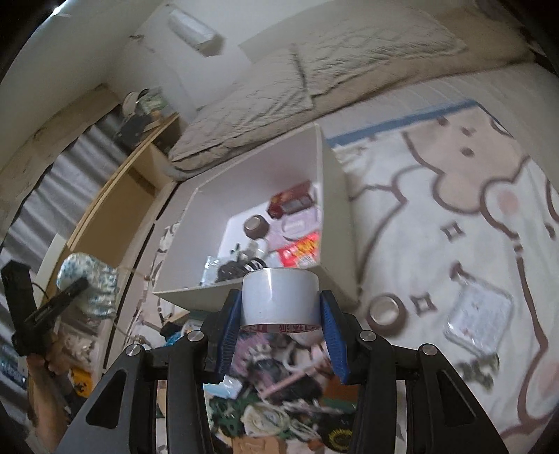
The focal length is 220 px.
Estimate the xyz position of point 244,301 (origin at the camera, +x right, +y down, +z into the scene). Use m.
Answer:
(-0.019, 0.032, 0.107)

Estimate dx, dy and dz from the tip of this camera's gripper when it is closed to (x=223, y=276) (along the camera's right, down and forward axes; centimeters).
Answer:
(-8.8, 1.9, 18.2)

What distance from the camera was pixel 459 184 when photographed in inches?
9.03

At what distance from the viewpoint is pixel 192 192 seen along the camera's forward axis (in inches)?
32.64

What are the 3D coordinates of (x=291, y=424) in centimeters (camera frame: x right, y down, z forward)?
(1.1, 20.5, 17.4)

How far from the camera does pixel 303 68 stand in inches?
24.98

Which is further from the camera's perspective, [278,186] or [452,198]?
[278,186]

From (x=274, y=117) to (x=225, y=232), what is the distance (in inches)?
18.87

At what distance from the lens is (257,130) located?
28.99 inches

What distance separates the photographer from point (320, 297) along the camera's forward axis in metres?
0.115

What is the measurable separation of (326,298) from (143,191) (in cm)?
132.5

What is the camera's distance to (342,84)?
0.570 meters

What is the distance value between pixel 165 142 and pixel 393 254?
5.080 feet

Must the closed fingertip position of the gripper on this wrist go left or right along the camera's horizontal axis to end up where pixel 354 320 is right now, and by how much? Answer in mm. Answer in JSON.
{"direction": "right", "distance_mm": 32}

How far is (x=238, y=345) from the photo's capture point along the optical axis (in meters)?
0.225

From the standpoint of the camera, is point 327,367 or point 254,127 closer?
point 327,367

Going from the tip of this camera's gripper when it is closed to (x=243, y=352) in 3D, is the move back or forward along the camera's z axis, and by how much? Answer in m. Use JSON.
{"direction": "forward", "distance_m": 0.090}

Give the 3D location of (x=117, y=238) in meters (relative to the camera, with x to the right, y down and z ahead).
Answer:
(-0.855, -0.007, 0.885)

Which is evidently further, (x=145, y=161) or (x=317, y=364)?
(x=145, y=161)

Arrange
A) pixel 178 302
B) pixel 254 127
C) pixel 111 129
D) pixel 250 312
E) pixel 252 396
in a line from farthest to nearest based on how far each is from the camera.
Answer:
pixel 111 129 → pixel 254 127 → pixel 178 302 → pixel 252 396 → pixel 250 312

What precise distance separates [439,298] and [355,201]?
0.204 m

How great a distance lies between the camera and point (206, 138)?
820mm

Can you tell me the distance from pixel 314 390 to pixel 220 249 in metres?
0.365

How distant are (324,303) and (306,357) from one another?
0.452ft

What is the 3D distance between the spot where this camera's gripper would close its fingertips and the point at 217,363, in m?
0.068

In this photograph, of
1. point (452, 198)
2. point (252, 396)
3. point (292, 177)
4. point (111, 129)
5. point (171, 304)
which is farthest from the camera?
point (111, 129)

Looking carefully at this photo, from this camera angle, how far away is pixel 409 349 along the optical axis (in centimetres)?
6.8
